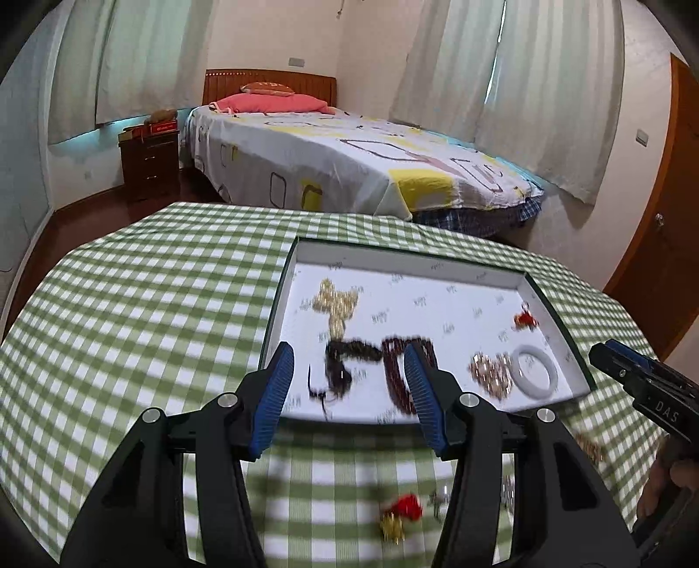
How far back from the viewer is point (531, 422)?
0.202 ft

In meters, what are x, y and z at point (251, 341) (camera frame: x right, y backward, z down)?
(-0.086, -0.219, 0.052)

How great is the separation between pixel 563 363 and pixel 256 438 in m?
0.334

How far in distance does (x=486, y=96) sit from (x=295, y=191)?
1.580 m

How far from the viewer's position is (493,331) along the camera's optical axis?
0.276 m

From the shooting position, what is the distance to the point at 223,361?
198mm

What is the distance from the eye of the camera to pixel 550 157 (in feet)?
3.711

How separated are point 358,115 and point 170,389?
259.7cm

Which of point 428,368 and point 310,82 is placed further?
point 310,82

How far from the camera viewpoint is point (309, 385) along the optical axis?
195 millimetres

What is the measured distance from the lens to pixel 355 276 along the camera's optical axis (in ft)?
1.026

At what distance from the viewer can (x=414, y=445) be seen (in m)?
0.168

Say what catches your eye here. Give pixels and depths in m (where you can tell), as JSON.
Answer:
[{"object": "dark red bead strand", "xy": [400, 372]}, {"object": "white tray", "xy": [451, 320], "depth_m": 0.280}, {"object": "red-and-gold charm", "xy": [400, 517]}, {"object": "checked tablecloth", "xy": [130, 315], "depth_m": 0.206}]

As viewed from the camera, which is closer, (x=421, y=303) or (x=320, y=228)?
(x=421, y=303)

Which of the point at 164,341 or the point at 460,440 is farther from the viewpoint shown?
the point at 164,341

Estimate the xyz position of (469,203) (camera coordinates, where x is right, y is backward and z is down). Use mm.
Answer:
(354, -721, -233)

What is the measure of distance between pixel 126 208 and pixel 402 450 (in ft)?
6.834

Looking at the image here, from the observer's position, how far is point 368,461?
0.155 meters
